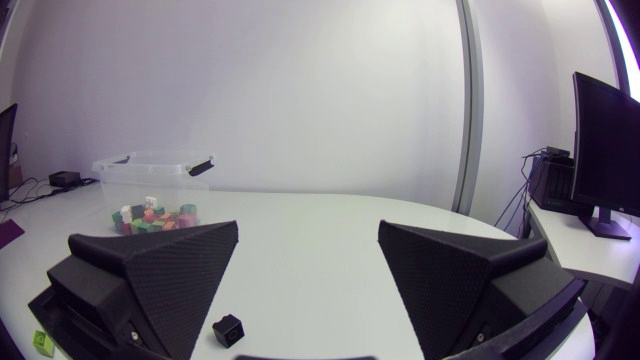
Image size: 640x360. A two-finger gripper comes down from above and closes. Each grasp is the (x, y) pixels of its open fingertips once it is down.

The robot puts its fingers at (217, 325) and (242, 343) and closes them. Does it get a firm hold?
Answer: Yes

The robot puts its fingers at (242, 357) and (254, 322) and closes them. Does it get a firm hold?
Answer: No

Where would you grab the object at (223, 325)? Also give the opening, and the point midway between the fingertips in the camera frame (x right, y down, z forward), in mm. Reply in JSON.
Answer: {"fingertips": [[214, 353], [249, 319]], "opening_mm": 72, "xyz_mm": [-94, 202, 207]}

